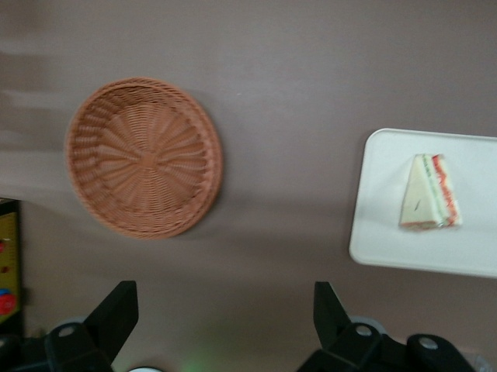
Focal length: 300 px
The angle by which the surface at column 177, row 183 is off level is 2°.
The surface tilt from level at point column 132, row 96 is 54°.
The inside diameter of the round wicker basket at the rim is 27.5 cm.
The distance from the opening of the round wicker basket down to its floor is 4.4 cm.
